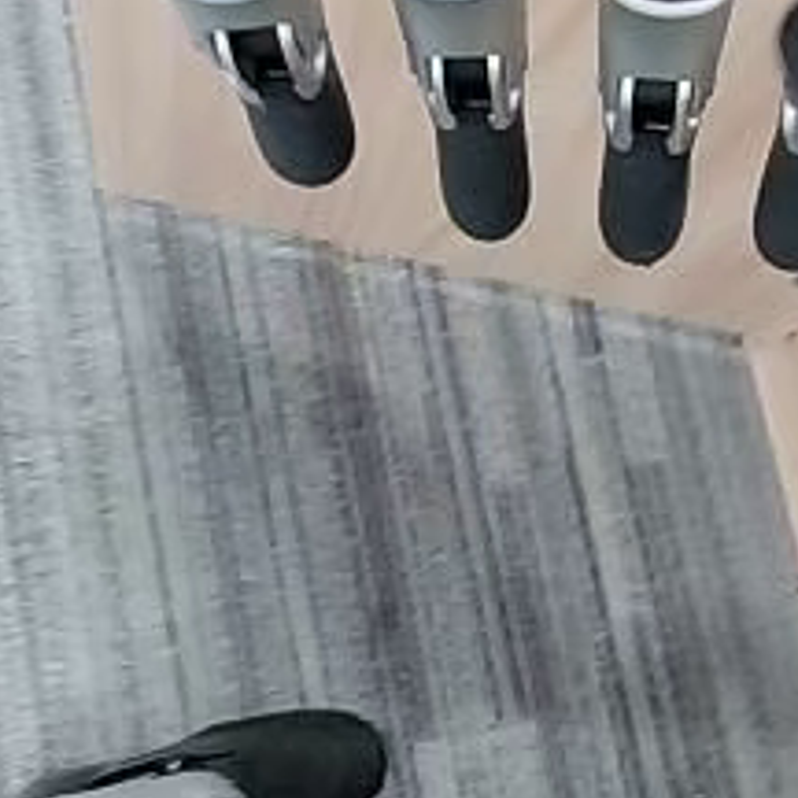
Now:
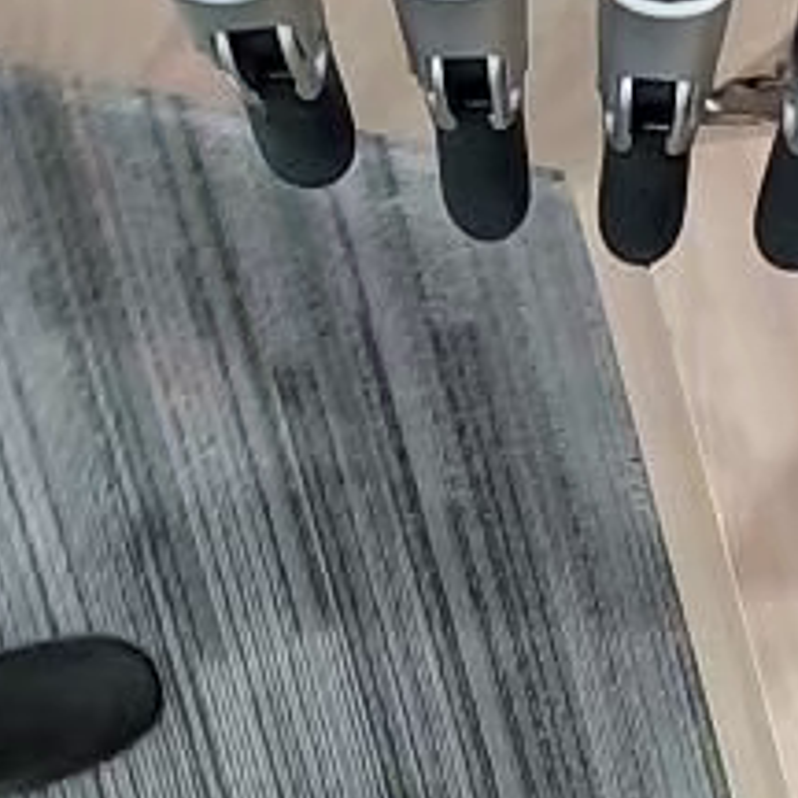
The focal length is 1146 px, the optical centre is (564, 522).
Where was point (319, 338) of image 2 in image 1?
[531, 468]
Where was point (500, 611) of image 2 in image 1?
[675, 717]
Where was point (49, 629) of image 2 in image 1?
[299, 700]
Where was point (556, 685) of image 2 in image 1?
[724, 791]
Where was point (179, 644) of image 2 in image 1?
[401, 723]
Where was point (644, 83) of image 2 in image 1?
on the gripper
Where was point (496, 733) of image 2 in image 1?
out of view
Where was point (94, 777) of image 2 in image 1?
out of view
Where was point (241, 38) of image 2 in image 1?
on the gripper
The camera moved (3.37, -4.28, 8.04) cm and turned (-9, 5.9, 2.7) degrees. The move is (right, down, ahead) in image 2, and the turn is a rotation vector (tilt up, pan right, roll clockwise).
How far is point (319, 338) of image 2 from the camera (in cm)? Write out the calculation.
Same point in image 1: (531, 468)
Lens distortion: small
Without the rotation = (531, 468) rotated by (9, -5.9, -2.7) degrees = (403, 288)
Shift in x = 403 - 319 = 84 px
Pixels from centre = 403 - 564 = -161 px
Depth = (focal length · move right - pixels from centre · move ahead) / shift = (1146 · 3.37 - (-161) · 8.04) / 84 = (3862.02 - (-1294.44)) / 84 = 5156.46 / 84 = 61.4 cm
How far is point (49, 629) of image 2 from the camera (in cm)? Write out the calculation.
Same point in image 1: (299, 700)
Lens distortion: small
Without the rotation = (299, 700) rotated by (9, -5.9, -2.7) degrees = (180, 536)
Shift in x = 180 - 49 = 131 px
Pixels from centre = 180 - 564 = -384 px
Depth = (focal length · move right - pixels from centre · move ahead) / shift = (1146 · 3.37 - (-384) · 8.04) / 131 = (3862.02 - (-3087.36)) / 131 = 6949.38 / 131 = 53.0 cm
